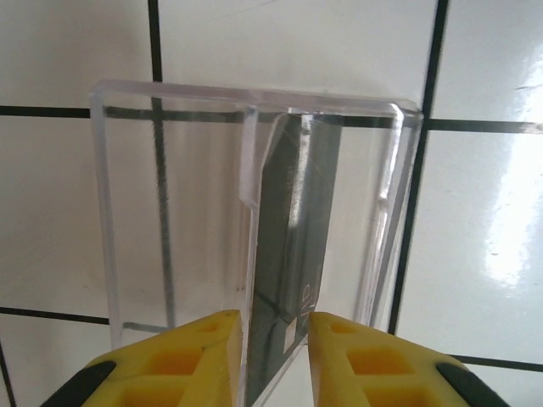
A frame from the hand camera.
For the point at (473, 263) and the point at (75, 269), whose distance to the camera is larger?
My answer is the point at (75, 269).
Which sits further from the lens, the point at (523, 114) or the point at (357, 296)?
It's the point at (357, 296).
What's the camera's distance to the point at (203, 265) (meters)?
That's 0.148m.
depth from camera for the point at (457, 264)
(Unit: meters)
Approximately 0.134m.
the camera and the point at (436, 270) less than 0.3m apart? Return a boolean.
true
